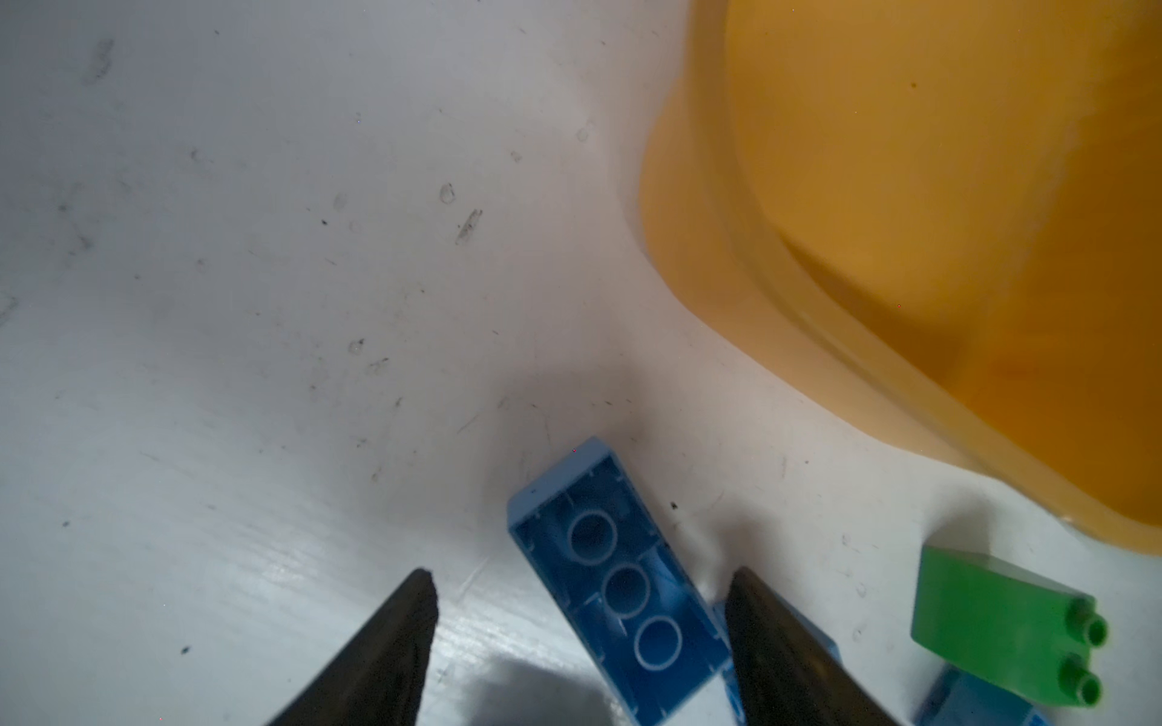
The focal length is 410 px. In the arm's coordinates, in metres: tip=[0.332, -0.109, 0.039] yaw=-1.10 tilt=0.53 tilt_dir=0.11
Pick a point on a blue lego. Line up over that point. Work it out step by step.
Blue lego: pixel (587, 535)
Going straight down, the gripper lands at: (565, 564)
Error right in the picture ≈ 0.006 m
Error up in the picture ≈ 0.006 m
Picture right, in the arm's axes = (cos(yaw), sin(yaw)) = (cos(-1.10), sin(-1.10)) = (0.454, -0.891)
Picture up, in the arm's axes = (-sin(yaw), cos(yaw)) = (0.891, 0.454)
Move = error right × picture right + error up × picture up = 0.006 × (0.454, -0.891) + 0.006 × (0.891, 0.454) = (0.008, -0.003) m
Goal = tip + move = (0.332, -0.109) + (0.008, -0.003) = (0.340, -0.112) m
Length of the move = √(0.008² + (-0.003)²) = 0.009 m
Lined up to begin with (within 0.02 m)? 0.009 < 0.02, so yes
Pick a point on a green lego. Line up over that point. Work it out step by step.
Green lego: pixel (1002, 621)
Going straight down, the gripper lands at: (565, 564)
Error right in the picture ≈ 0.141 m
Error up in the picture ≈ -0.028 m
Picture right, in the arm's axes = (cos(yaw), sin(yaw)) = (cos(-1.10), sin(-1.10)) = (0.454, -0.891)
Picture up, in the arm's axes = (-sin(yaw), cos(yaw)) = (0.891, 0.454)
Move = error right × picture right + error up × picture up = 0.141 × (0.454, -0.891) + (-0.028) × (0.891, 0.454) = (0.039, -0.138) m
Goal = tip + move = (0.332, -0.109) + (0.039, -0.138) = (0.371, -0.247) m
Length of the move = √(0.039² + (-0.138)²) = 0.143 m
Lined up to begin with (within 0.02 m)? 0.143 ≥ 0.02, so no
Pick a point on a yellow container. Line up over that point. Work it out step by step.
Yellow container: pixel (902, 172)
Going straight down, the gripper lands at: (565, 564)
Error right in the picture ≈ 0.123 m
Error up in the picture ≈ 0.112 m
Picture right, in the arm's axes = (cos(yaw), sin(yaw)) = (cos(-1.10), sin(-1.10)) = (0.454, -0.891)
Picture up, in the arm's axes = (-sin(yaw), cos(yaw)) = (0.891, 0.454)
Move = error right × picture right + error up × picture up = 0.123 × (0.454, -0.891) + 0.112 × (0.891, 0.454) = (0.156, -0.059) m
Goal = tip + move = (0.332, -0.109) + (0.156, -0.059) = (0.488, -0.168) m
Length of the move = √(0.156² + (-0.059)²) = 0.167 m
Lined up to begin with (within 0.02 m)? 0.167 ≥ 0.02, so no
